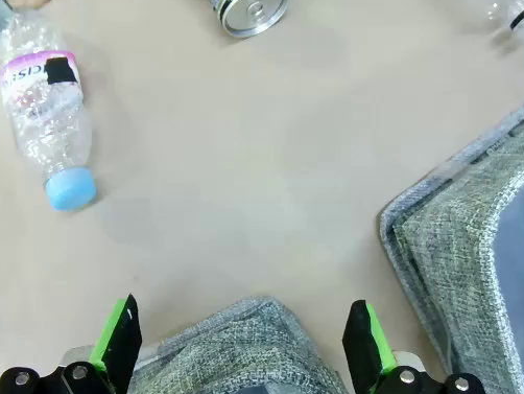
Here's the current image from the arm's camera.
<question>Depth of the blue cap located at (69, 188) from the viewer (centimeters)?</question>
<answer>21.0 cm</answer>
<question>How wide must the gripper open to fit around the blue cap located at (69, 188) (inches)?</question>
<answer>1.1 in</answer>
